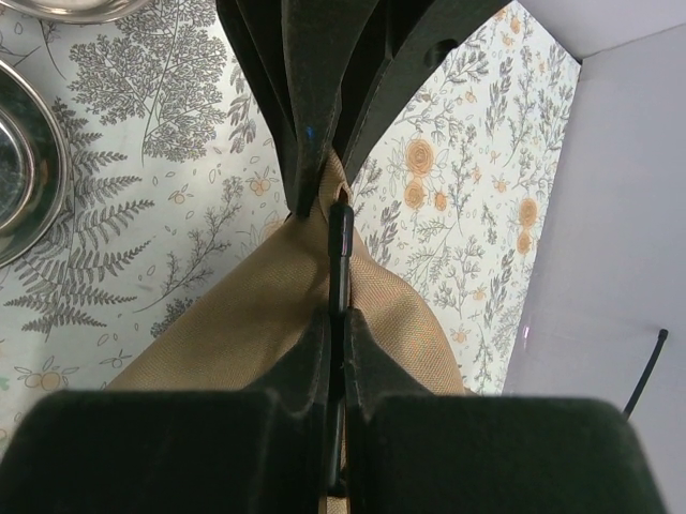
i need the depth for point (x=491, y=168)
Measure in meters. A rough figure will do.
0.51 meters
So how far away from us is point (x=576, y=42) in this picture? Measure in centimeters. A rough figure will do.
59 centimeters
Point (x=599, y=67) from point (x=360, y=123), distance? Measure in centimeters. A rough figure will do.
63 centimeters
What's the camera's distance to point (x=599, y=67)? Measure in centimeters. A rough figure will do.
58 centimeters
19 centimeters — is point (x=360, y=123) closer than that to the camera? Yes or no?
yes
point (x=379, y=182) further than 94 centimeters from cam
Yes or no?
no
